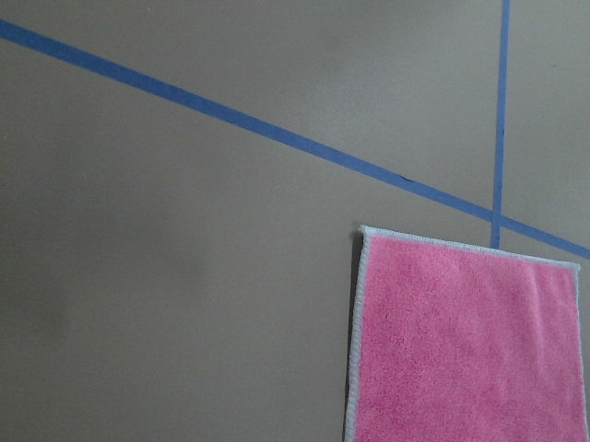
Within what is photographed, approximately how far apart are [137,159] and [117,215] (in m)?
0.035

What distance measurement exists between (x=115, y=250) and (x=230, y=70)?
5.31 inches

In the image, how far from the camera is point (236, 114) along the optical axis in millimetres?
276

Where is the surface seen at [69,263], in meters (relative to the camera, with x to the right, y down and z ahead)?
(-0.118, 0.022, 0.224)

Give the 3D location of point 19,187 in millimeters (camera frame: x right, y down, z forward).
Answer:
(-142, -18, 220)

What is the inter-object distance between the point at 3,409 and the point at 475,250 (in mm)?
325

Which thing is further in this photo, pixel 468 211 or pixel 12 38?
pixel 468 211

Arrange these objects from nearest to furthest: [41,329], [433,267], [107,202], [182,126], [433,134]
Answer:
[41,329], [107,202], [182,126], [433,267], [433,134]

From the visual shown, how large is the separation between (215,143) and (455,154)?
7.97 inches

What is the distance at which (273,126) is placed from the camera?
0.938 feet

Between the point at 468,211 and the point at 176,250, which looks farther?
the point at 468,211

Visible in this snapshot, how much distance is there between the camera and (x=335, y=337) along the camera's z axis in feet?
0.928

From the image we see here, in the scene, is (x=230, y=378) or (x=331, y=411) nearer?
(x=230, y=378)

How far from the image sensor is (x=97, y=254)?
23.0cm

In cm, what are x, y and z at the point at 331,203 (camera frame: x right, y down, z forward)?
(2.5, -1.4, 29.7)

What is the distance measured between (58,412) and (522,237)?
36.4 centimetres

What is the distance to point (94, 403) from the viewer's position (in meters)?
0.220

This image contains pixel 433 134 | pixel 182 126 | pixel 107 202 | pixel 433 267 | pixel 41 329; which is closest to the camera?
pixel 41 329

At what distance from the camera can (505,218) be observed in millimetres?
368

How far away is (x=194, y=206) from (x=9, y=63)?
0.122m

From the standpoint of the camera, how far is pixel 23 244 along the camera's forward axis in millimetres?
217

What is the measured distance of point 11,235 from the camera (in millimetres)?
215

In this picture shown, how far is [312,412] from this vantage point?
26.9 centimetres
